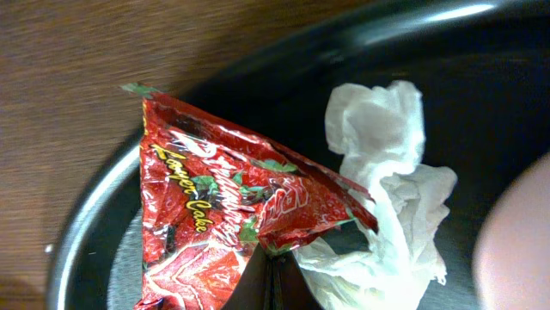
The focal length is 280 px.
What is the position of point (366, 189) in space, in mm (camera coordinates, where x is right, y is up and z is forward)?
(28, -11, 86)

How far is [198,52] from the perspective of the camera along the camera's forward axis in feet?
0.304

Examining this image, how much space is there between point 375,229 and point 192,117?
0.066m

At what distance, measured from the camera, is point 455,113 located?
0.271ft

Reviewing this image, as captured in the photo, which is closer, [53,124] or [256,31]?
[256,31]

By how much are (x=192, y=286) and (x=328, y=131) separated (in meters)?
0.069

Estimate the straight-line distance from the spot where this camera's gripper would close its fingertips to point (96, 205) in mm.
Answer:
66

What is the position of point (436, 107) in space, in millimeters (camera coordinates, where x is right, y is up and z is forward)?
(48, 14, 83)

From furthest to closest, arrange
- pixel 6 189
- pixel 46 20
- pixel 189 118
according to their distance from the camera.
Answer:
pixel 6 189, pixel 46 20, pixel 189 118

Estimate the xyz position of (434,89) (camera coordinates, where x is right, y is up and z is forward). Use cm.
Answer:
(4.6, 1.9, 8.1)

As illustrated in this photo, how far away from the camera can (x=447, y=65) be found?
0.078 meters

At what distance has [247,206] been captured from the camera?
83mm

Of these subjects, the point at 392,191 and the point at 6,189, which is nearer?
the point at 392,191

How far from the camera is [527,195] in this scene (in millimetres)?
88

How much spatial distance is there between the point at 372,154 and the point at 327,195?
0.019 metres

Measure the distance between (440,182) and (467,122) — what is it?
2.0 centimetres

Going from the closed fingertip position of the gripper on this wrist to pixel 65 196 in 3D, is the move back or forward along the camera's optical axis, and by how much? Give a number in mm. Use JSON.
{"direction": "forward", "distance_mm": 33}

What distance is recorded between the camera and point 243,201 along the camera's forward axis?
0.272ft

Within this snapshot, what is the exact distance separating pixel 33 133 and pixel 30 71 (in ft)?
0.087

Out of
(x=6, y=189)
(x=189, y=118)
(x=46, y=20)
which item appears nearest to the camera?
(x=189, y=118)

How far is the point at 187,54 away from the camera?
0.093 meters

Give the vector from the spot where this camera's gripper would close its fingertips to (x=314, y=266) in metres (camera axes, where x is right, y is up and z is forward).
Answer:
(0.014, -0.006, 0.004)

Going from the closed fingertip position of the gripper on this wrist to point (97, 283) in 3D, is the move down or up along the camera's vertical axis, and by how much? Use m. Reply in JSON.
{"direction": "down", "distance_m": 0.028}

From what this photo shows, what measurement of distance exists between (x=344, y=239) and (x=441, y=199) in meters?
0.035

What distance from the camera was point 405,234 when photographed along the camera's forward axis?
9.0 cm

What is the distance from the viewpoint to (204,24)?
8.9cm

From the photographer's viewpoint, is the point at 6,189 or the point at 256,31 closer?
the point at 256,31
